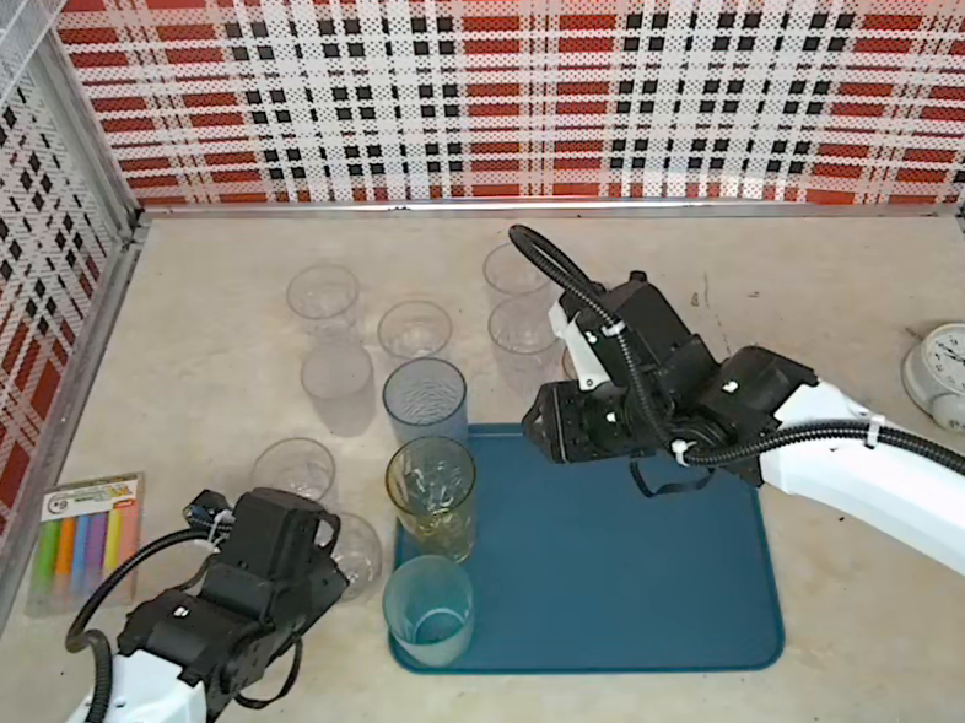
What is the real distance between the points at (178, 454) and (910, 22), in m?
0.982
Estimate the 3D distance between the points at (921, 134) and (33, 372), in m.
1.149
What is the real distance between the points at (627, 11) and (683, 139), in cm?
23.3
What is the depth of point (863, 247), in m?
1.182
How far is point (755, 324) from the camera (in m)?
1.122
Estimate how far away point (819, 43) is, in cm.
108.7
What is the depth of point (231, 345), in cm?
109.3
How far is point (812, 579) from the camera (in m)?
0.909
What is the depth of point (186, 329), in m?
1.114
